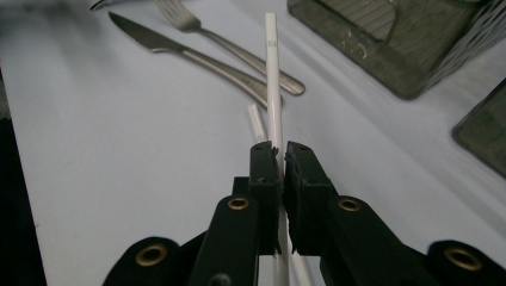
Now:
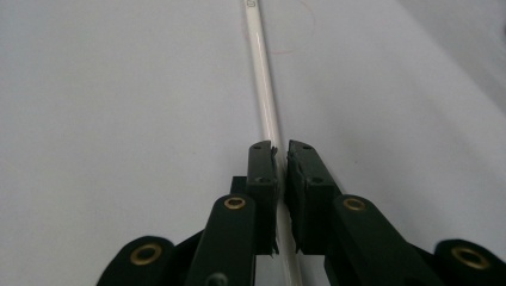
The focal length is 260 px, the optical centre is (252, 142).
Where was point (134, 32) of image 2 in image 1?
[173, 164]
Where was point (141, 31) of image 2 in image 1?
[178, 163]
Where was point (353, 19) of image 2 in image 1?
[337, 138]
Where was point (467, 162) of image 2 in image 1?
hidden
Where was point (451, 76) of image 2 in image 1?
[417, 178]
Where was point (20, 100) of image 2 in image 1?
[92, 231]
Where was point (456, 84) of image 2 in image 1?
[421, 184]
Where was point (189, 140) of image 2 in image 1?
hidden
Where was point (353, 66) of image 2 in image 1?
[343, 177]
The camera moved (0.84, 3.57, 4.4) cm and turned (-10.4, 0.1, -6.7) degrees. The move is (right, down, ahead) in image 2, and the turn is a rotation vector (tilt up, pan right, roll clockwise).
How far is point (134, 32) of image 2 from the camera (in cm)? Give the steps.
In image 1: (173, 164)
Lens distortion: small
Without the rotation = (173, 164) rotated by (10.4, -0.1, 6.7) degrees = (173, 107)
Disparity in y = 107 − 32 = 75 px
Pixels from centre = 107 − 142 = -35 px
Depth = (focal length × move down − pixels from centre × move ahead) / disparity = (260 × 3.57 − (-35) × 4.4) / 75 = (928.2 − (-154)) / 75 = 1082.2 / 75 = 14.4 cm
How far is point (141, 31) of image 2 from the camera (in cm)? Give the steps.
In image 1: (178, 163)
Lens distortion: small
Without the rotation = (178, 163) rotated by (10.4, -0.1, 6.7) degrees = (178, 107)
Disparity in y = 107 − 31 = 76 px
Pixels from centre = 107 − 142 = -35 px
Depth = (focal length × move down − pixels from centre × move ahead) / disparity = (260 × 3.57 − (-35) × 4.4) / 76 = (928.2 − (-154)) / 76 = 1082.2 / 76 = 14.2 cm
